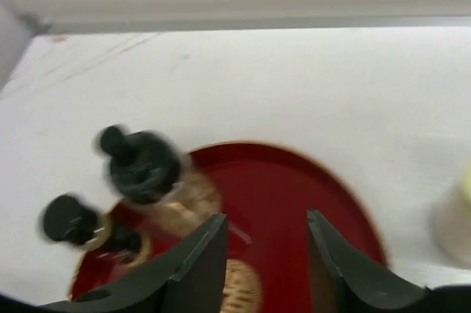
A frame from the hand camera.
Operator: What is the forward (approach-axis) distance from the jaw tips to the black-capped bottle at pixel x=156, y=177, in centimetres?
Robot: around 10.9 centimetres
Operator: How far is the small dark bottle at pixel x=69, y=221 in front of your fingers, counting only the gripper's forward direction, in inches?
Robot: around 3.2 inches
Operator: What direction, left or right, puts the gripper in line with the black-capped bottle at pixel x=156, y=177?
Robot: left
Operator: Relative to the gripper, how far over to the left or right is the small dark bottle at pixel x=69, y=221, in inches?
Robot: 6.3 inches to the left
